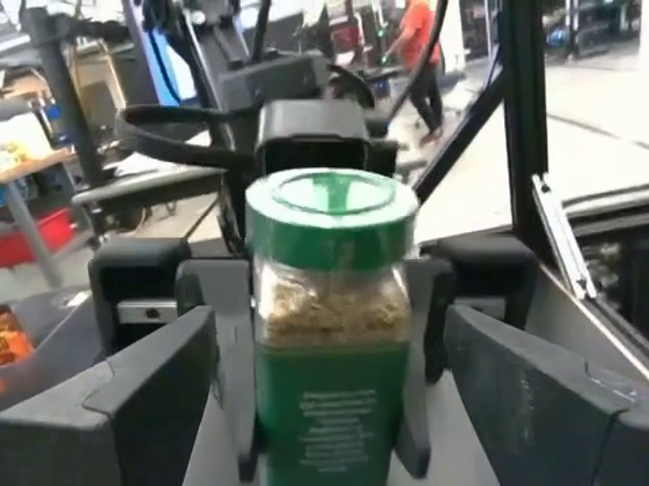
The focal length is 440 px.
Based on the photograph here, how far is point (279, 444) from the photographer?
0.11 meters

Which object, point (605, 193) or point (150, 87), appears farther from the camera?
point (150, 87)

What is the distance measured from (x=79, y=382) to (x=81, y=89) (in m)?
1.10

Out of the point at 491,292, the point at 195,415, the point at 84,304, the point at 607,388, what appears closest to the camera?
the point at 607,388

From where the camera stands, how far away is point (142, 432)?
0.06m

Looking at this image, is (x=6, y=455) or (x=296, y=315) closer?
(x=6, y=455)

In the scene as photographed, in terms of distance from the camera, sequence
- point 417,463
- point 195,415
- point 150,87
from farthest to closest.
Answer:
point 150,87, point 417,463, point 195,415

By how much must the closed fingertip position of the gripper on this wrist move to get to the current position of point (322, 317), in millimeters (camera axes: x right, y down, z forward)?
(-2, -3, -11)

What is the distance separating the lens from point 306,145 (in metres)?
0.18

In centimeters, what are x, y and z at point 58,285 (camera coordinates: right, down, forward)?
(-181.4, 29.1, 284.3)

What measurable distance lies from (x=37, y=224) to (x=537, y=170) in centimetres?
312.8

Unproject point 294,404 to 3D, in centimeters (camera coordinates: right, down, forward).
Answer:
(-0.8, 3.9, 10.6)

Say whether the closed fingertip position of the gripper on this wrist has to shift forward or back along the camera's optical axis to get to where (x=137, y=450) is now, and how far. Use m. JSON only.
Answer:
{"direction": "back", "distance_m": 0.048}

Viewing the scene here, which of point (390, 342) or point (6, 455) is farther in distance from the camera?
point (390, 342)

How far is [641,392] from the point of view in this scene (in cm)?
6.7

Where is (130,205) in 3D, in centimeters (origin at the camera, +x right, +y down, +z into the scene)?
(-46.5, -8.9, 101.5)

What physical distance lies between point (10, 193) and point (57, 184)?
629 mm

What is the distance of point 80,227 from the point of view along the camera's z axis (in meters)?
3.19

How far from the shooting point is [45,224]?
2.85 meters

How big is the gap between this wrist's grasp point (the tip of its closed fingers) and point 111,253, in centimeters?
10.2

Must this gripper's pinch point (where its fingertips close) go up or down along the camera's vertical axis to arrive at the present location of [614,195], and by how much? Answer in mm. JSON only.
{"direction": "up", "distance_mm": 92}

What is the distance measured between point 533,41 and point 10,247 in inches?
130.57

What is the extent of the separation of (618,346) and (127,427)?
46.5 centimetres

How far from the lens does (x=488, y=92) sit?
1.632 feet

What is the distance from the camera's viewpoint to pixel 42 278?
3505mm

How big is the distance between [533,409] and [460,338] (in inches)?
1.00

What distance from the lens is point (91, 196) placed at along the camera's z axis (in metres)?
1.00
